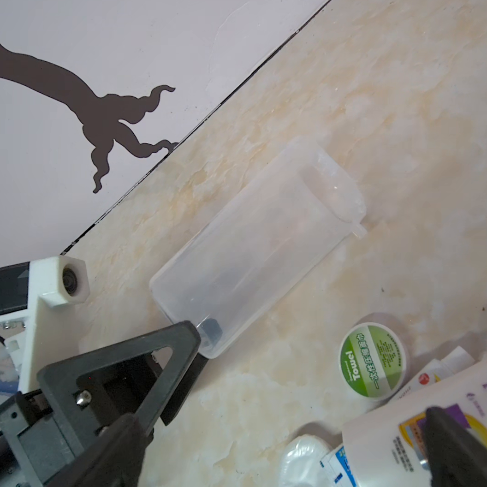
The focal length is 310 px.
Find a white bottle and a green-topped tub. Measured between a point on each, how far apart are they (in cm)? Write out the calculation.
White bottle: at (474, 418), depth ≈ 14.7 cm
Green-topped tub: at (373, 360), depth ≈ 21.2 cm
Offset in the image plane ≈ 2.9 cm
Depth offset = 21.2 - 14.7 = 6.5 cm
Distance = √(offset in the image plane² + depth offset²) = √(2.9² + 6.5²) = 7.1 cm
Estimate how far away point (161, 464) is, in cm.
29.3
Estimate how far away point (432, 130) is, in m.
0.26
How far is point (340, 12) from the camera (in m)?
0.40
